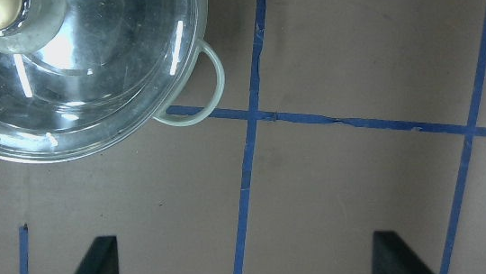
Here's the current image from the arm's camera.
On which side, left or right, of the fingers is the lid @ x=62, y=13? left
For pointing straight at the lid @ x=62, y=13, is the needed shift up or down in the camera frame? up
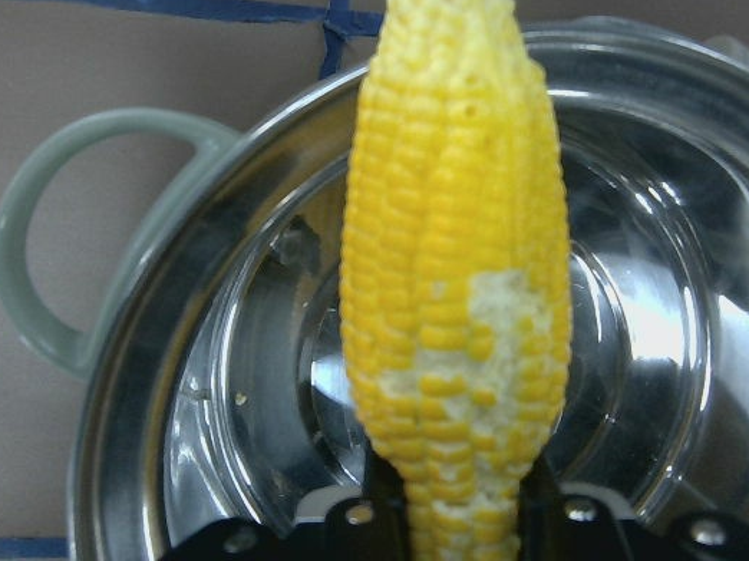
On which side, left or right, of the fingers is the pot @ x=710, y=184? right
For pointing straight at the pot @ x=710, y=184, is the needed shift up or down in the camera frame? up
